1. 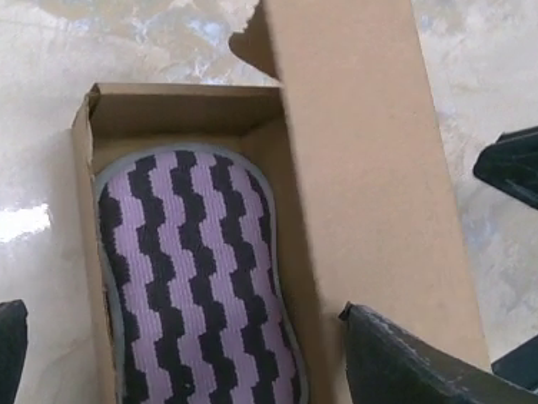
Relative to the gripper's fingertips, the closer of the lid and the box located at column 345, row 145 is the box.
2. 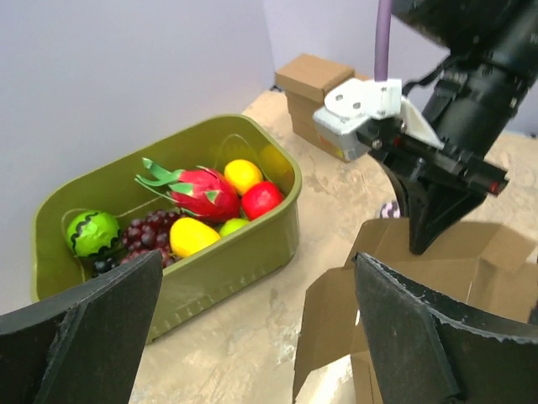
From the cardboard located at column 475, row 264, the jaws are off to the left as seen in the photo.
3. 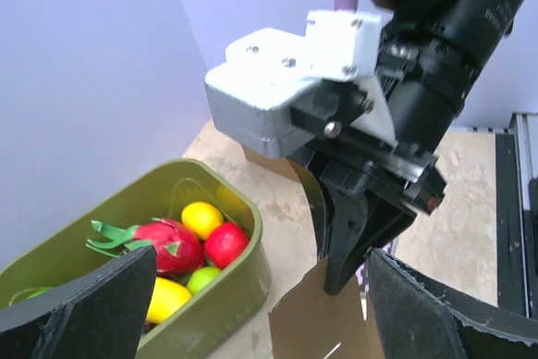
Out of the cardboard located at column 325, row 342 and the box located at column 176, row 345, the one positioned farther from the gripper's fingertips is the box.
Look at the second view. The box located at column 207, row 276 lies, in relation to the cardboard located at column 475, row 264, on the left side of it in the image.
